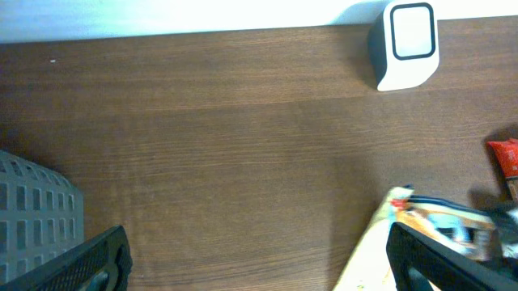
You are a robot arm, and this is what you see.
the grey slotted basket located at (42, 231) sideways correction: left by 25.0 centimetres
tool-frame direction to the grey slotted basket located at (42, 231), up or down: down
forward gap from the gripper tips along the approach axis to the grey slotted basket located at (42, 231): 15.3 centimetres
